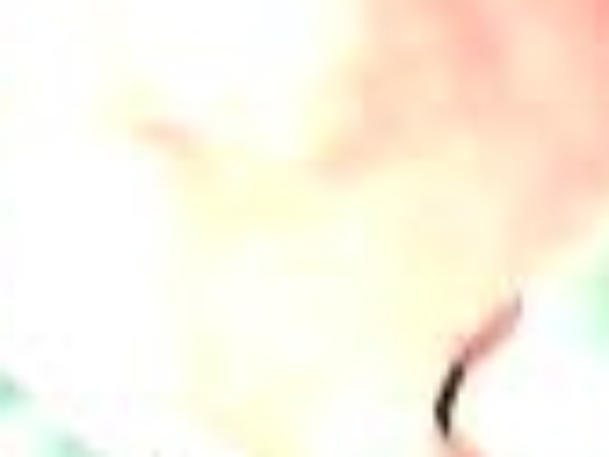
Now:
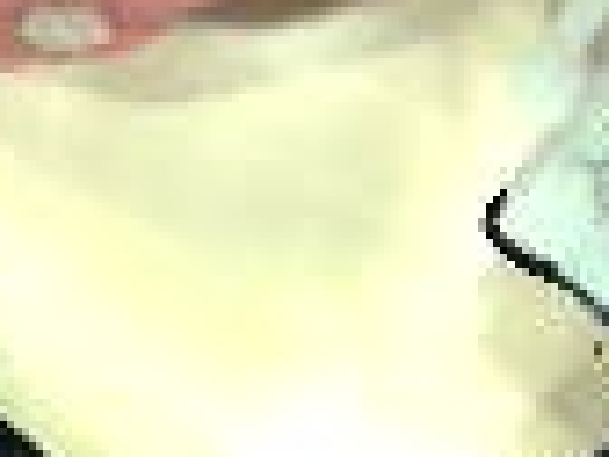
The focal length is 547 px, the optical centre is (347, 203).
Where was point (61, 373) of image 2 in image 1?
out of view
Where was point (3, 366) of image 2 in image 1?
out of view
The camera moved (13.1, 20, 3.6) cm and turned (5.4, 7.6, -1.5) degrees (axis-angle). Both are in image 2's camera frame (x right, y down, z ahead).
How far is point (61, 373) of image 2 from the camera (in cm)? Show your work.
Same point in image 1: out of view, so can't triangulate
Estimated depth ≈ 20.0 cm
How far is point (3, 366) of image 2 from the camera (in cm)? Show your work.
Same point in image 1: out of view, so can't triangulate
Estimated depth ≈ 22.5 cm
